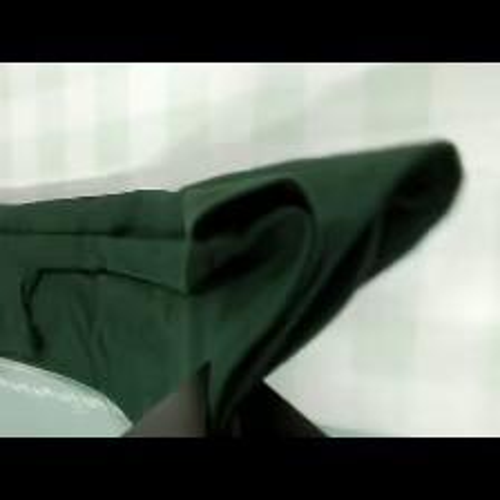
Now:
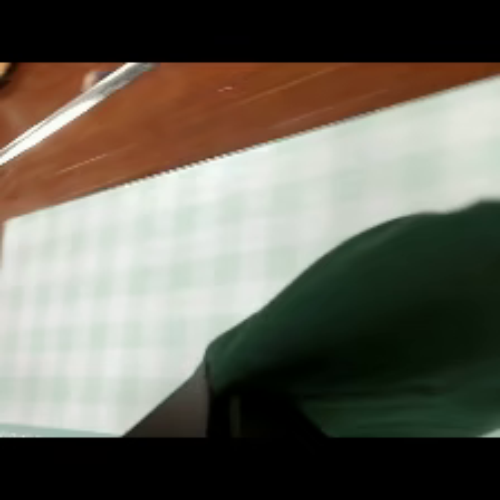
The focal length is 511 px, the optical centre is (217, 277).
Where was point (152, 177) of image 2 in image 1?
out of view
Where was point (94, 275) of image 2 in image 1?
out of view
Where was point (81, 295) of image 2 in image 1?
out of view
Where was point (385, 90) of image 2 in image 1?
out of view
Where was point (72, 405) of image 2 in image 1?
out of view
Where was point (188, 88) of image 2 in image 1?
out of view
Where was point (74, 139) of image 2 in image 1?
out of view
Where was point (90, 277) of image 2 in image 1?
out of view
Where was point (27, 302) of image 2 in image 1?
out of view
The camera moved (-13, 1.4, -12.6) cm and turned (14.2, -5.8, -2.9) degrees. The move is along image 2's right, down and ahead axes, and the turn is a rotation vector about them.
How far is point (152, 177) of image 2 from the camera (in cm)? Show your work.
Same point in image 1: out of view, so can't triangulate
Depth by eye ≈ 68.3 cm
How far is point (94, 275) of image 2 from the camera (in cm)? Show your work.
Same point in image 1: out of view, so can't triangulate
Depth by eye ≈ 74.4 cm
